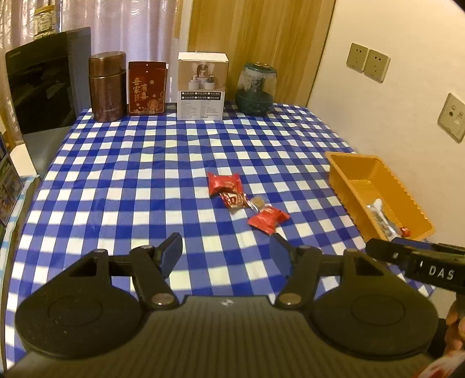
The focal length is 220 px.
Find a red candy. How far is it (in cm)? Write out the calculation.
Location: (265, 221)
Opposite edges: (261, 211), (275, 227)
Apparent size = sqrt((275 - 261)^2 + (227 - 211)^2) = 21 px
Physical size: about 3.5 cm
Distance from the camera = focal length * physical size / apparent size = 220 * 3.5 / 21 = 36.7 cm
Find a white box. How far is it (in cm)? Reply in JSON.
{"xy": [202, 72], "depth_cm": 51.7}
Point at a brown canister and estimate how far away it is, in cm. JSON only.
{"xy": [107, 67], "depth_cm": 45.6}
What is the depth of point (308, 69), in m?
0.724
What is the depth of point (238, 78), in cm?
69.2
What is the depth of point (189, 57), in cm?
50.3
